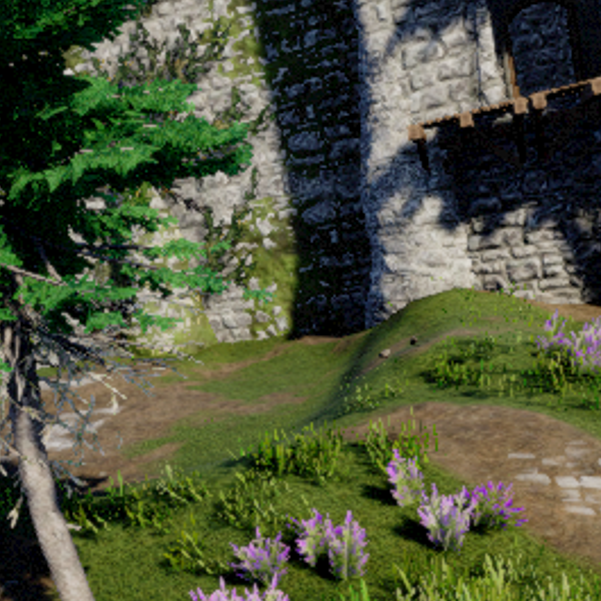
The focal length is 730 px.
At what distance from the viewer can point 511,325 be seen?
1789 centimetres

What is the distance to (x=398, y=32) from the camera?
21461 millimetres

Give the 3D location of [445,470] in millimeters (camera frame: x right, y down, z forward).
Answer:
(1906, 2292, 9702)

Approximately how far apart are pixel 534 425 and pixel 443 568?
429cm

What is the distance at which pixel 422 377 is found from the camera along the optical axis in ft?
47.9

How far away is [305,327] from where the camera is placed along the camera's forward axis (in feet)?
86.9

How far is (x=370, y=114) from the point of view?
72.3 ft

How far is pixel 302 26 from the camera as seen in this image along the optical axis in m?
25.0

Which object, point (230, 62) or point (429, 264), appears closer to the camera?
point (429, 264)

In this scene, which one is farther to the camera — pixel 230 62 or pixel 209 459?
pixel 230 62

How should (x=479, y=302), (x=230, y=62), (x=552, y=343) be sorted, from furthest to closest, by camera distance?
1. (x=230, y=62)
2. (x=479, y=302)
3. (x=552, y=343)

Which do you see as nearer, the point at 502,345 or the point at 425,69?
the point at 502,345

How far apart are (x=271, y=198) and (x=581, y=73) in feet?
34.2

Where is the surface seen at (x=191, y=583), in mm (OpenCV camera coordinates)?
(-1276, 3312, 8170)

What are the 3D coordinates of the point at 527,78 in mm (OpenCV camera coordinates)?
(8328, -8155, 28304)

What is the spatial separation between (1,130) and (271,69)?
1979 centimetres

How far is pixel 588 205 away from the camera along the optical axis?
21119 mm

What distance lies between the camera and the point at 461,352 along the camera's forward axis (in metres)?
14.9

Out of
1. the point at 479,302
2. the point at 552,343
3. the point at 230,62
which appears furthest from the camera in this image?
the point at 230,62

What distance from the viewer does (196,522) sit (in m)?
9.52

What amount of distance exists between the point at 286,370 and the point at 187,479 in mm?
12545

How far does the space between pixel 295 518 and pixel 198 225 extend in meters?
19.0

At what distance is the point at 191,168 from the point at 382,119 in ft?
51.1
